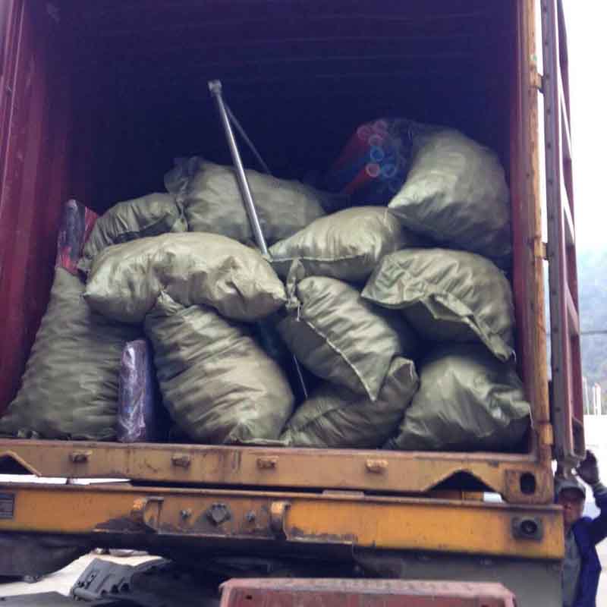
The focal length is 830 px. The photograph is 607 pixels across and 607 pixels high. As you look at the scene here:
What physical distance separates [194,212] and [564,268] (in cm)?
152

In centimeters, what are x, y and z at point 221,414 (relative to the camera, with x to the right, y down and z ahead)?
(-26, 35, 261)

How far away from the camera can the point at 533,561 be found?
2234mm

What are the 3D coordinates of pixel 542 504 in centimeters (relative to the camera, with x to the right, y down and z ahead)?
(65, 55, 226)

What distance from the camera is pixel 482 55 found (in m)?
3.55

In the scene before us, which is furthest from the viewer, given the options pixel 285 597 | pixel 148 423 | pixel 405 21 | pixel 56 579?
pixel 56 579

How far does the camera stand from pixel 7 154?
287 cm

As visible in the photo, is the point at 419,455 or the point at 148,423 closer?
the point at 419,455

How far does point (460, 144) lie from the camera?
10.1ft

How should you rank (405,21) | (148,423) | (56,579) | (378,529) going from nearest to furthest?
(378,529) < (148,423) < (405,21) < (56,579)

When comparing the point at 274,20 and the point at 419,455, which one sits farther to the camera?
the point at 274,20

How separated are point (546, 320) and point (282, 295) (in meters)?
0.85

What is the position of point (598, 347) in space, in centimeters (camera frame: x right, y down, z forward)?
(1321, 196, 3712)

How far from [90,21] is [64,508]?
2.08 metres

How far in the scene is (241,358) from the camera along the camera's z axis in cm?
276

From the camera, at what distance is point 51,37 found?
3.29 metres

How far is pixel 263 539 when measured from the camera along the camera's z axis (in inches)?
92.0

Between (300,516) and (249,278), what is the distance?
2.68 feet

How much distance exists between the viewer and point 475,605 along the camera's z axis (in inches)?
73.3

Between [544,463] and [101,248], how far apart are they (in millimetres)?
1860

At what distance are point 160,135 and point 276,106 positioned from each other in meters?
0.61

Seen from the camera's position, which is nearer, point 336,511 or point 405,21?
point 336,511

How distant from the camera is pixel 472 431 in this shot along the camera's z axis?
2.48 metres
